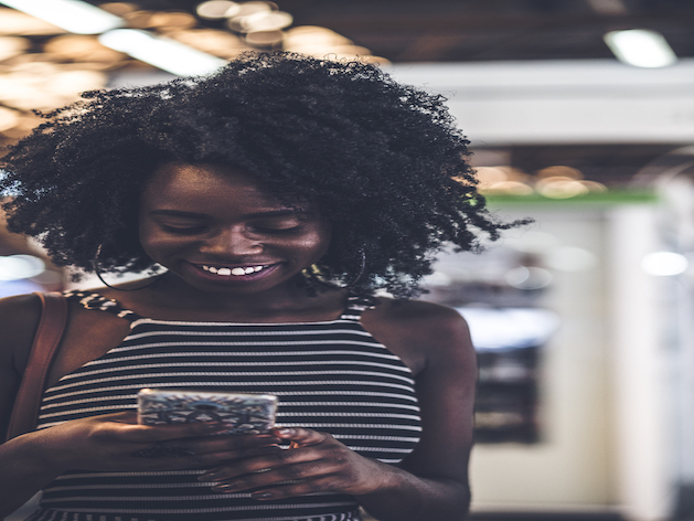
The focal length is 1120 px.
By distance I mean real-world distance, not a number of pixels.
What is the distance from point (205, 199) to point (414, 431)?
409mm

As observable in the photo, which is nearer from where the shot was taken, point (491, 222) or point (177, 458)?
point (177, 458)

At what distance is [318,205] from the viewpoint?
139cm

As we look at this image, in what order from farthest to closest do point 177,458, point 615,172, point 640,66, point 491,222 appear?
point 615,172, point 640,66, point 491,222, point 177,458

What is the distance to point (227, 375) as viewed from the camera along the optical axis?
1.34 metres

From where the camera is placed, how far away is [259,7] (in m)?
7.92

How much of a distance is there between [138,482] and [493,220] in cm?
72

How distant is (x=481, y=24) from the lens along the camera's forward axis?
30.6 feet

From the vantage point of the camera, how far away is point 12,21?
31.9ft

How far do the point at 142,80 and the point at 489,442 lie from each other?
2.99 meters

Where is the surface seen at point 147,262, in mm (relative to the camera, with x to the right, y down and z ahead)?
(-282, 2, 1567)

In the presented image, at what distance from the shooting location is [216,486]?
120 centimetres

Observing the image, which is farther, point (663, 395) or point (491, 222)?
point (663, 395)

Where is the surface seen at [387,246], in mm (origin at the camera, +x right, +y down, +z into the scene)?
(56, -19, 1547)

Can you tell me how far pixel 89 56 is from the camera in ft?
37.2

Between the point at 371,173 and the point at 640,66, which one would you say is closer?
the point at 371,173

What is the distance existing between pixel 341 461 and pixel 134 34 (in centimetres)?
605

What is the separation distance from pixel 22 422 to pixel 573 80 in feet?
18.6

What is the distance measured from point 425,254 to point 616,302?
526 cm

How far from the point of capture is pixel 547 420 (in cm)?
671

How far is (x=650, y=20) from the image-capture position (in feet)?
29.3

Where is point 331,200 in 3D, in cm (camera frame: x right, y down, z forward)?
(-2, -7, 139)

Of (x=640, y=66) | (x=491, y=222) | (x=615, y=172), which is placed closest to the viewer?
(x=491, y=222)
